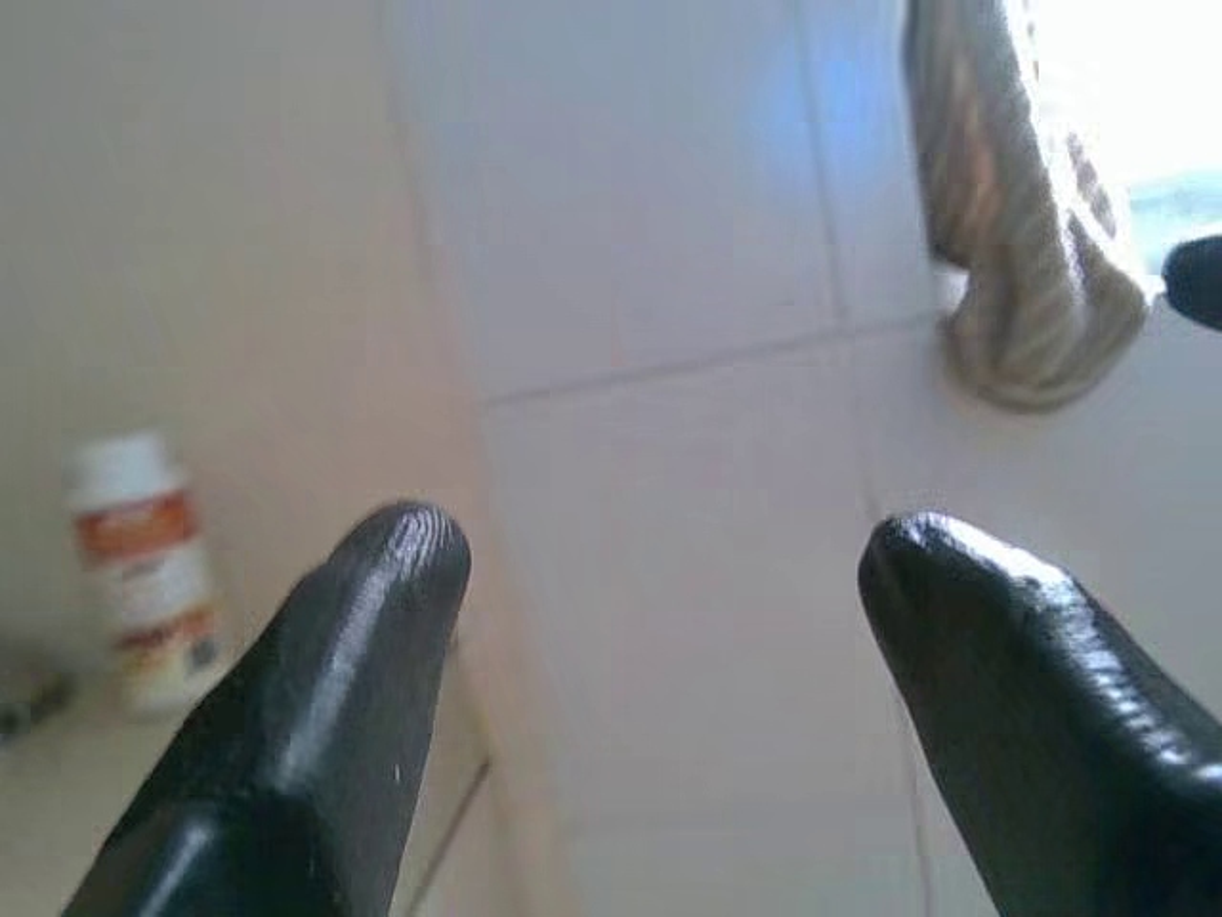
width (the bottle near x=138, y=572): 65 mm
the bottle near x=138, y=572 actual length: 147 mm
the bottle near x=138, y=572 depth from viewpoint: 403 mm
